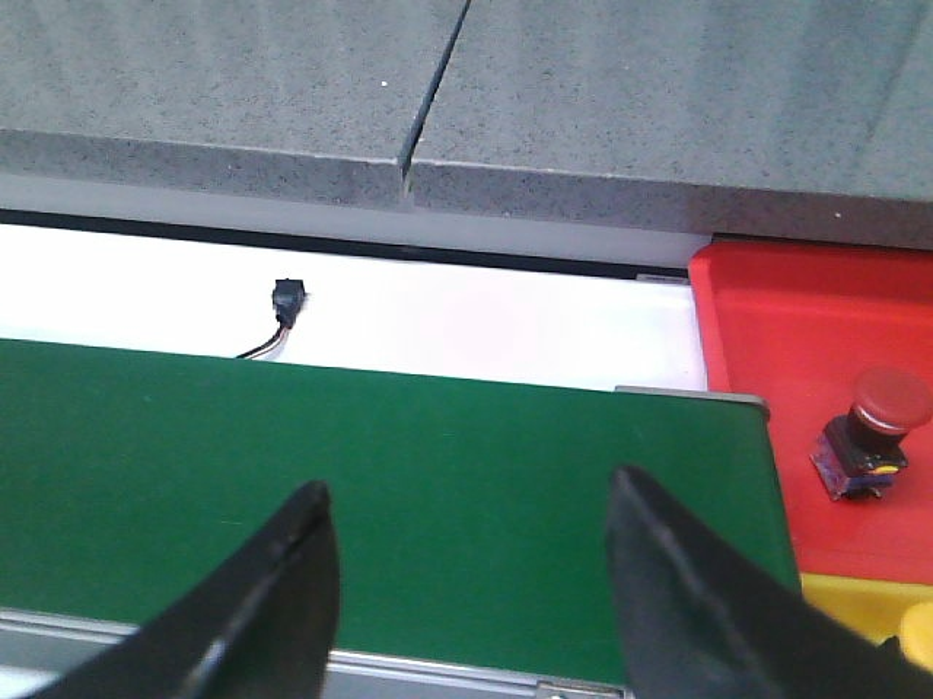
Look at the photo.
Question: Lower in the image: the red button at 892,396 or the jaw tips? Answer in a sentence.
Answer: The jaw tips are lower in the image.

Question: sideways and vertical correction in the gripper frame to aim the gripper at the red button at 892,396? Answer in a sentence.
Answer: The alignment correction needed for the red button at 892,396 in the tool frame is 8.5 inches right and 3.6 inches down.

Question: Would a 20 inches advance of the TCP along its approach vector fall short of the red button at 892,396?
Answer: No.

